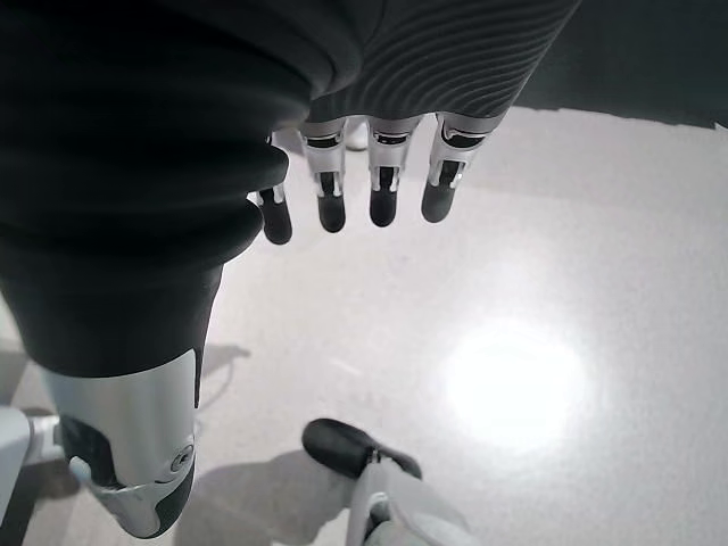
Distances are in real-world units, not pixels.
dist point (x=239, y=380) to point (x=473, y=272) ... 42.4 centimetres
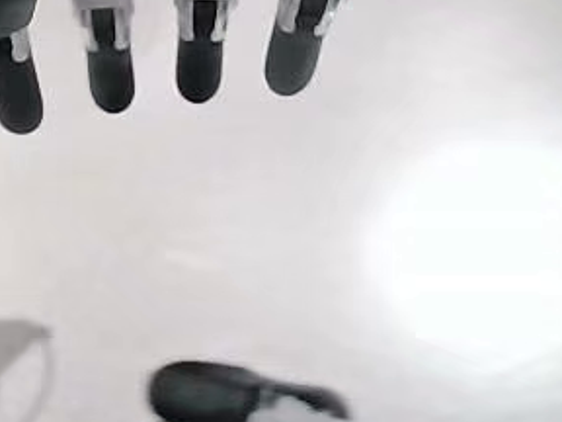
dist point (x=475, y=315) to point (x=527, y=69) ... 22.3 centimetres
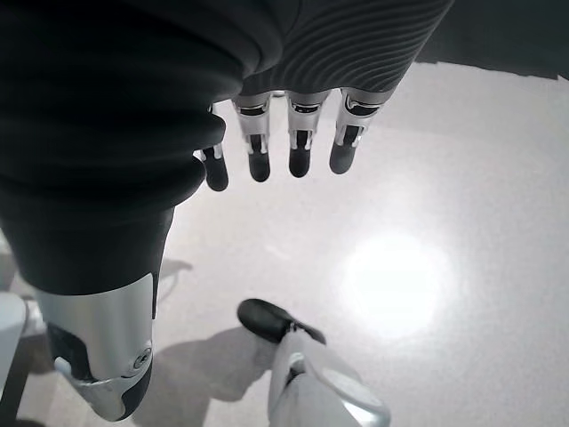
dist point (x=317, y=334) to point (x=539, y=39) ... 81.5 centimetres
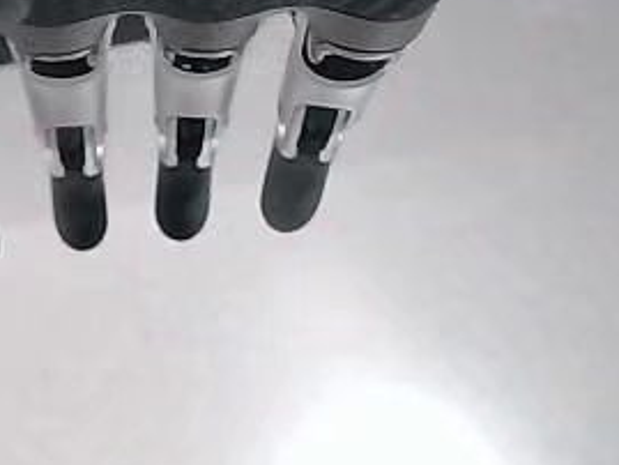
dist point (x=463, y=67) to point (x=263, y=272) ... 27.1 centimetres
